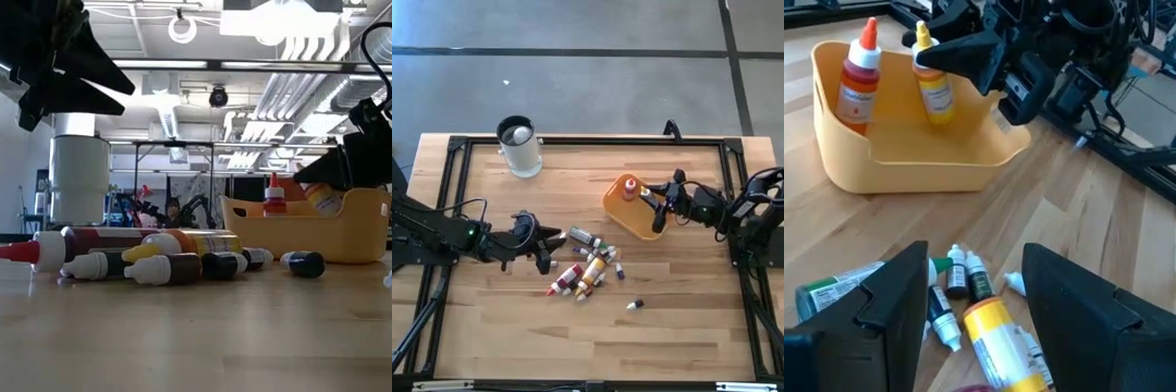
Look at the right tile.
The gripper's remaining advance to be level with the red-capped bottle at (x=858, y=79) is 9.6 inches.
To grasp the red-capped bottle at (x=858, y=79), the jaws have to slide left.
